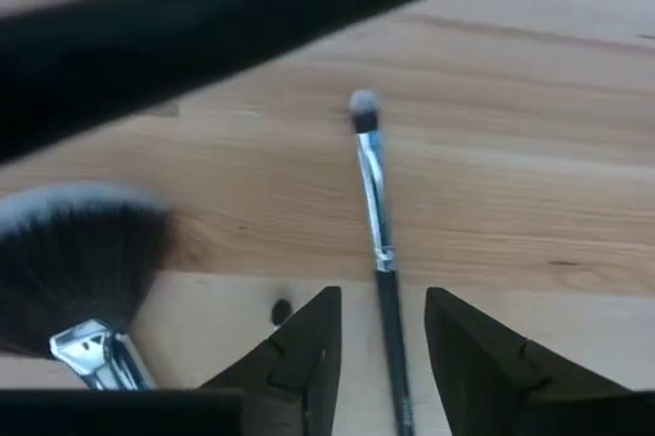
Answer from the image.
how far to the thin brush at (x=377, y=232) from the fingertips Around 0.026 m.
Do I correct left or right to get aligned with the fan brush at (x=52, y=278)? Left.
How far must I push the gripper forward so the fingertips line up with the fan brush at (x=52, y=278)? Around 0.009 m.
